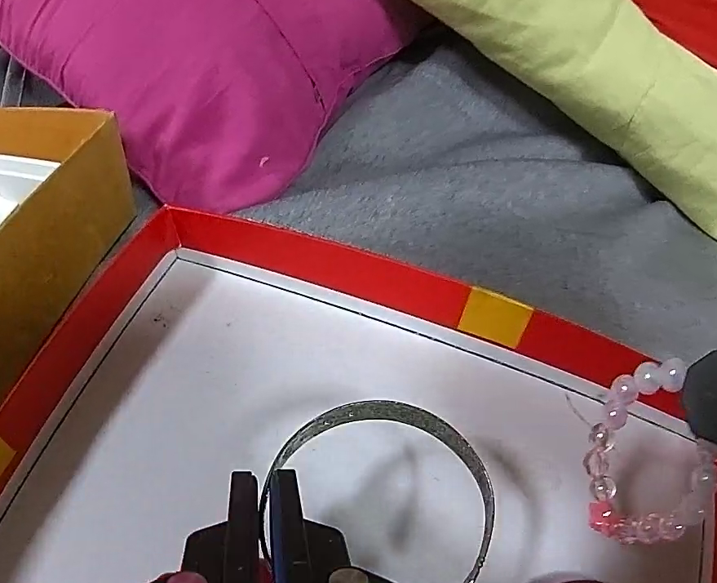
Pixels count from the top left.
100 millimeters: is the point at [638, 145] farther than that from the camera?
a) No
b) Yes
Answer:
b) Yes
How far away from the viewer does the point at [322, 244] sit?
a) 450 millimeters
b) 290 millimeters
c) 187 millimeters
Answer:
c) 187 millimeters
how far away is the point at [643, 361] from the camera in this shot
a) 172 millimeters
b) 260 millimeters
Answer:
a) 172 millimeters
Need depth of the point at [428, 149] from the camera.
a) 310 millimeters
b) 153 millimeters
c) 628 millimeters
d) 1274 millimeters
Answer:
a) 310 millimeters
Say how much deeper the point at [329, 290] sits than the point at [419, 509].
a) 50 millimeters
b) 27 millimeters
Answer:
a) 50 millimeters
